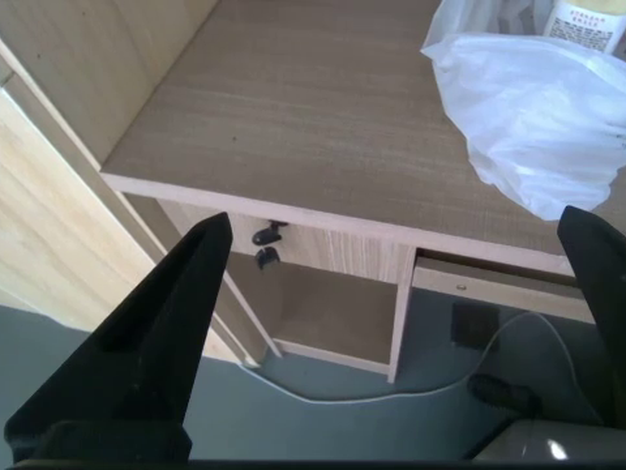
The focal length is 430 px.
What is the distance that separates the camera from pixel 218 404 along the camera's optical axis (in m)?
0.997

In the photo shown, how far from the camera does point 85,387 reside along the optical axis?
7.7 cm

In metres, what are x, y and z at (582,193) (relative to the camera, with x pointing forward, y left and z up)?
(0.315, -0.214, 0.033)

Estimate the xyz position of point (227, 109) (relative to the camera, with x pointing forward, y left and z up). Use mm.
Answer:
(476, 92, 138)

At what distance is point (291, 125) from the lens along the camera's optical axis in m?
0.452

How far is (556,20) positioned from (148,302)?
1.285 feet

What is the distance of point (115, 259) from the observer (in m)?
0.594

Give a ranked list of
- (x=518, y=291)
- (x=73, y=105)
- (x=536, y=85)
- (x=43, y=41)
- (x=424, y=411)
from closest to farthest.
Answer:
1. (x=536, y=85)
2. (x=43, y=41)
3. (x=73, y=105)
4. (x=518, y=291)
5. (x=424, y=411)

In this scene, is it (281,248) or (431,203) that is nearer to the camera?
(431,203)

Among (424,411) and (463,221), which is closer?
(463,221)

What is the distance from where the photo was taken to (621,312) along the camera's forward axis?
91 millimetres

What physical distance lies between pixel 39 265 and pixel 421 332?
31.17 inches

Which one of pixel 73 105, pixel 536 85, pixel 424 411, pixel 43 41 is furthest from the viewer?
pixel 424 411

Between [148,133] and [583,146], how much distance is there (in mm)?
419

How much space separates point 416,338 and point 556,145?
2.535ft

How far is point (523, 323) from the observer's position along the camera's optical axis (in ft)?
3.275

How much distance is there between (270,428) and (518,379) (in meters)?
0.580

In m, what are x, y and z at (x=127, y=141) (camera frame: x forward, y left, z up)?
(0.463, 0.193, 0.097)

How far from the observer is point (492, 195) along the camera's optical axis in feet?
1.247

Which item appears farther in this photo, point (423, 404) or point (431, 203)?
point (423, 404)

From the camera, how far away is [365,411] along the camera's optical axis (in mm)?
945

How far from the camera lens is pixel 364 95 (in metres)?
0.468

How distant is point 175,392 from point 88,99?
40.3cm
